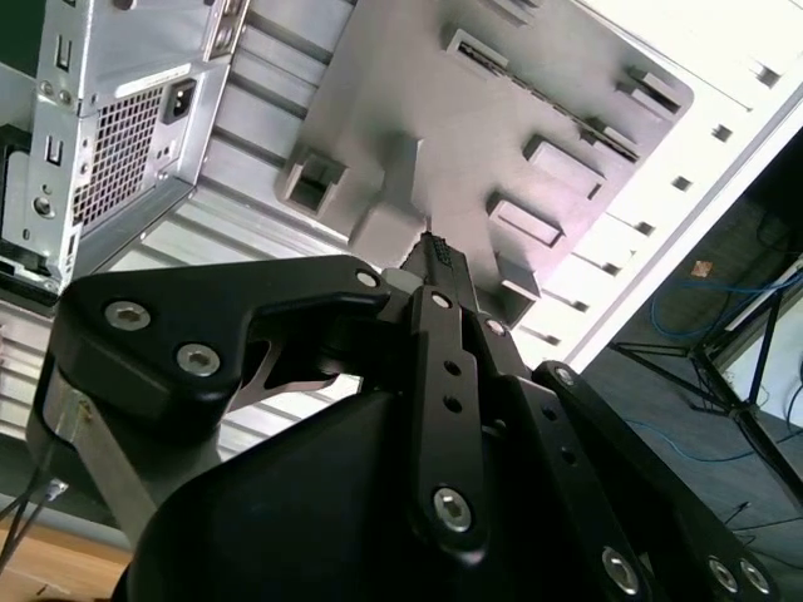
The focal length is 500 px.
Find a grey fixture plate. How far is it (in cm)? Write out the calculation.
Location: (394, 87)
Edges: (331, 63), (620, 189)
Apparent size = sqrt((620 - 331)**2 + (189 - 63)**2) = 315 px
Physical size ~ 21.5 cm
Depth = focal length * physical size / apparent size = 500 * 21.5 / 315 = 34.1 cm
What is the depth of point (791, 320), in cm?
121.1
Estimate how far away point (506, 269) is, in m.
0.367
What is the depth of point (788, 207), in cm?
115.8
